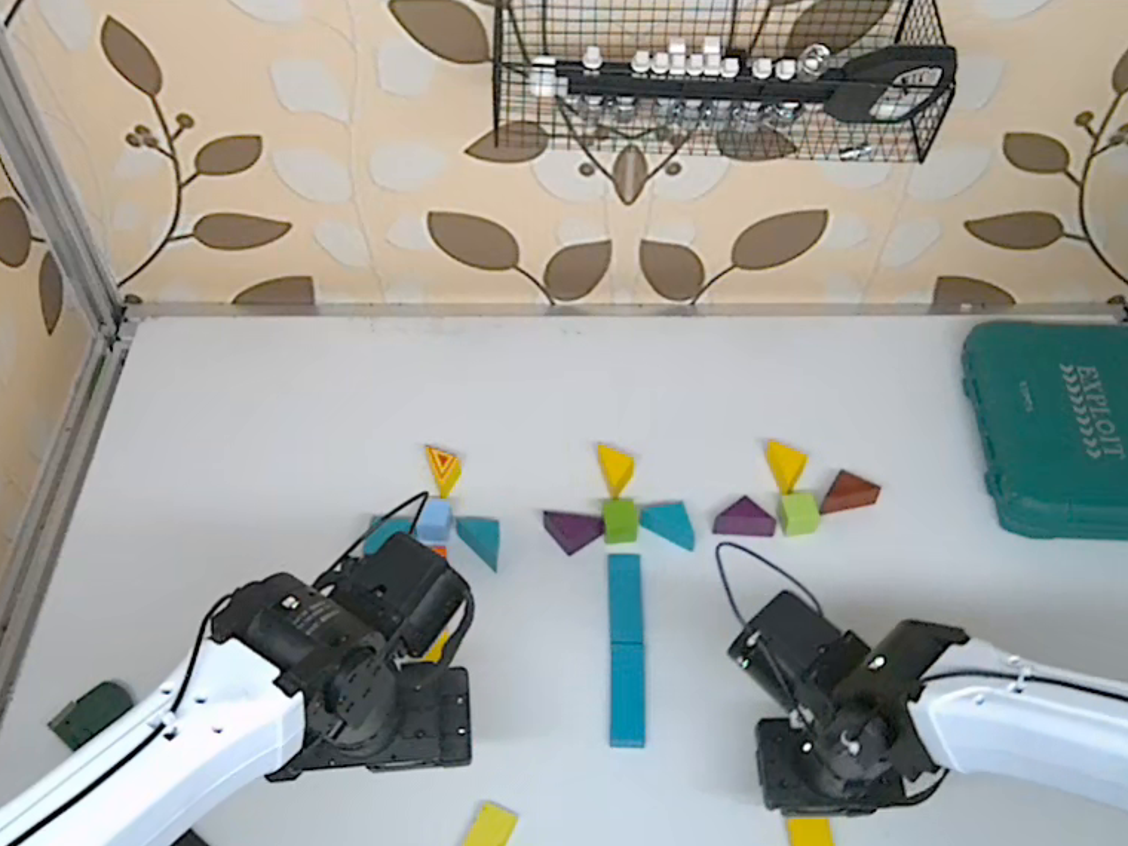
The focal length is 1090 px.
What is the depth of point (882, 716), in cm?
63.6
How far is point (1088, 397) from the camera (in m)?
1.08
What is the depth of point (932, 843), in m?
0.86
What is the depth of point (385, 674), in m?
0.60
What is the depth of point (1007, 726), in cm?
56.8
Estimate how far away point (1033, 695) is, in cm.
56.7
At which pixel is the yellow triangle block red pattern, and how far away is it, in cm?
(446, 468), 106.4 cm
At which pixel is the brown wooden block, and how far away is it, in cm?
(849, 490), 104.4 cm
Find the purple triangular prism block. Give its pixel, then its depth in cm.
(572, 530), 103.4 cm
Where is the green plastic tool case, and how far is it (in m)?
(1081, 432), 1.057 m
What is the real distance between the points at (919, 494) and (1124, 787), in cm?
56.7
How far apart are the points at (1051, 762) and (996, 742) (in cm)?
3.2
